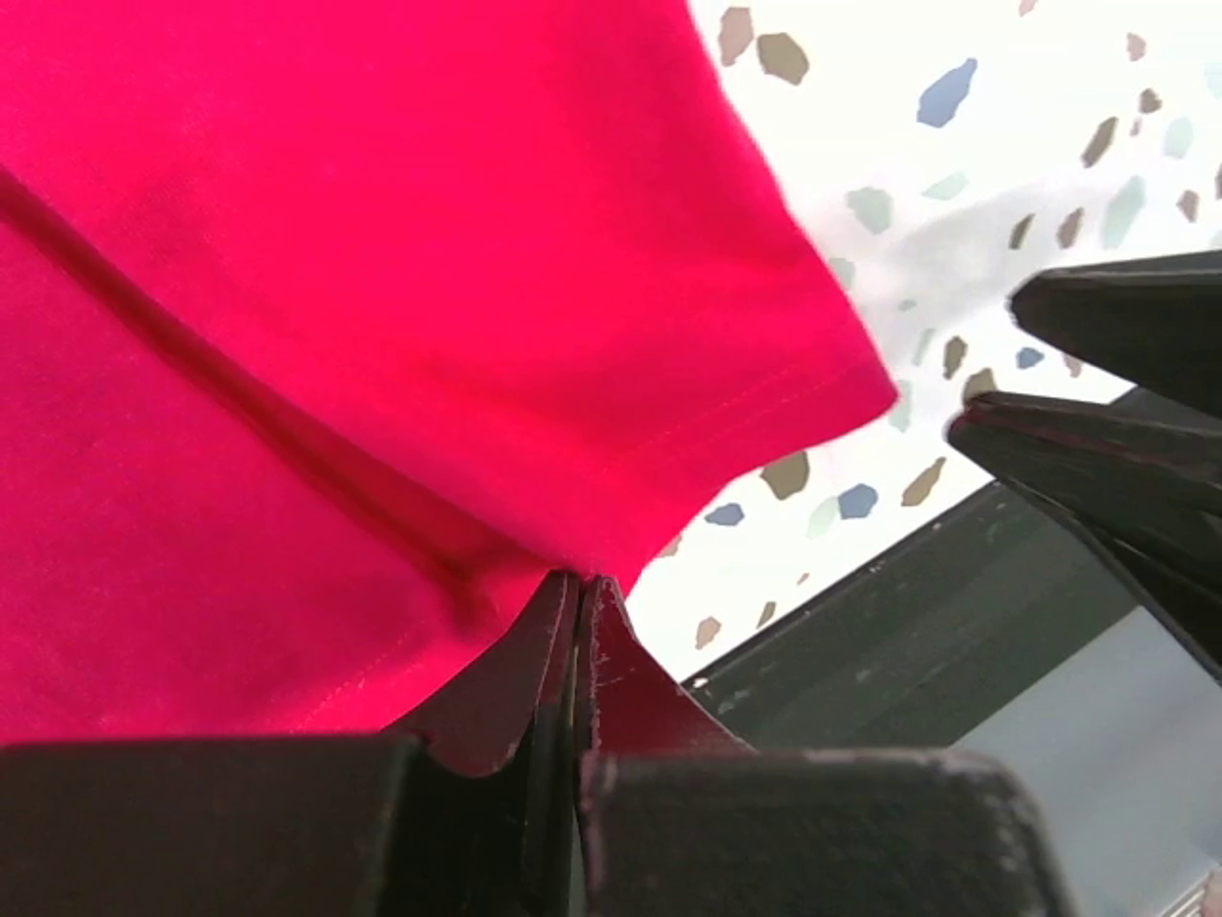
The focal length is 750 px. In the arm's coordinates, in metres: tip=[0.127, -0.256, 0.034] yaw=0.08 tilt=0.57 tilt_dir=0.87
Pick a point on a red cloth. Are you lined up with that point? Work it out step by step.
Red cloth: at (409, 306)
Spot straight below the gripper: (550, 543)
Offset right in the picture ≈ -0.024 m
Offset up in the picture ≈ 0.053 m
Picture right, in the arm's axes = (cos(yaw), sin(yaw)) = (cos(0.08), sin(0.08)) = (0.997, 0.080)
Picture up, in the arm's axes = (-sin(yaw), cos(yaw)) = (-0.080, 0.997)
Move = offset right × picture right + offset up × picture up = -0.024 × (0.997, 0.080) + 0.053 × (-0.080, 0.997) = (-0.028, 0.051) m
Target = tip + move = (0.127, -0.256) + (-0.028, 0.051) = (0.099, -0.205) m
Length of the move = √((-0.028)² + 0.051²) = 0.058 m
Lined up (within 0.02 m)? 0.058 ≥ 0.02, so no
